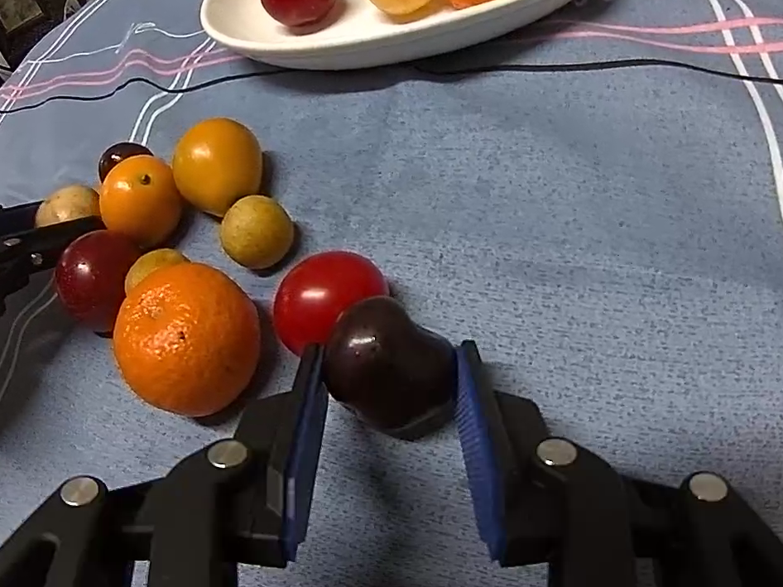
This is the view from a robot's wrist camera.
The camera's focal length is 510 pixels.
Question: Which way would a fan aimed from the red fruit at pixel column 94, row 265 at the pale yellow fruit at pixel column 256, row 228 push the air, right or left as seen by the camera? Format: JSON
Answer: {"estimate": "right"}

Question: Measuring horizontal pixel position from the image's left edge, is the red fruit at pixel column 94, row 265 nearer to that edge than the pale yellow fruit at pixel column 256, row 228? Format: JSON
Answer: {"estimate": "yes"}

